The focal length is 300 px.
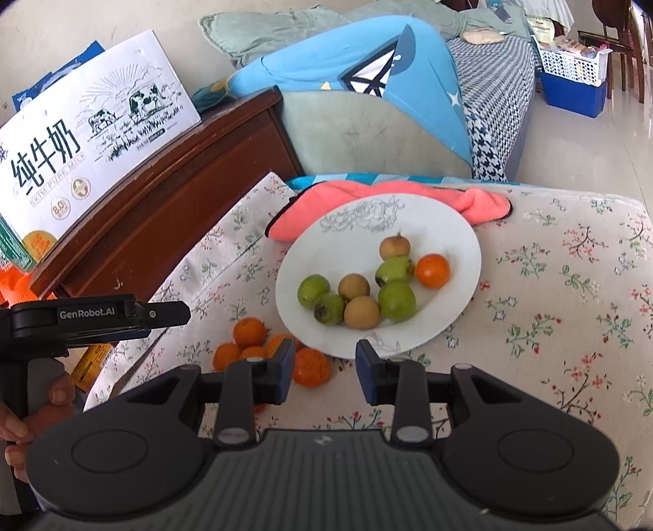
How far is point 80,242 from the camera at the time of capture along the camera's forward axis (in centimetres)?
28.7

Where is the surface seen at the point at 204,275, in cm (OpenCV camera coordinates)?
(-16.8, 0.0, 41.1)

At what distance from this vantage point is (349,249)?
12.92 inches

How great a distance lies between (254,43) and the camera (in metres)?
0.60

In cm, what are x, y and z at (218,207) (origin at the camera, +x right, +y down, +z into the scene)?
(-16.3, -10.6, 44.8)

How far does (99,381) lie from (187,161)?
13.28 inches

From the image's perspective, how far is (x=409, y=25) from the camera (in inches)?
10.65

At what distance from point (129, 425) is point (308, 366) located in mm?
181

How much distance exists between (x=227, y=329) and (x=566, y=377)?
32.9 centimetres

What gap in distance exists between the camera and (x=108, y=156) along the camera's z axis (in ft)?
1.10

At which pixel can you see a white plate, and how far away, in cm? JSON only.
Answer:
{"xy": [351, 229], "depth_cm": 34.5}

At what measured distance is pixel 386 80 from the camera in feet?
1.11

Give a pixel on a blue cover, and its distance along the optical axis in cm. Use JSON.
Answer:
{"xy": [367, 90], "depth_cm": 36.4}

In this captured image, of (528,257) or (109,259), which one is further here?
(109,259)

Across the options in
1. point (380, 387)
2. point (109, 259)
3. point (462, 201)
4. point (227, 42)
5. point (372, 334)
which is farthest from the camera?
point (227, 42)

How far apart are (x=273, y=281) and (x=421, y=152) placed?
276mm

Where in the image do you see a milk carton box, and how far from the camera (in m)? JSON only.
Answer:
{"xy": [86, 143], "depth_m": 0.303}

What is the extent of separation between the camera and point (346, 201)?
37.4 cm

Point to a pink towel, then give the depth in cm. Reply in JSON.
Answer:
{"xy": [371, 188], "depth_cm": 38.1}

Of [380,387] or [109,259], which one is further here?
[109,259]

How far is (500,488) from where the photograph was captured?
0.04 m
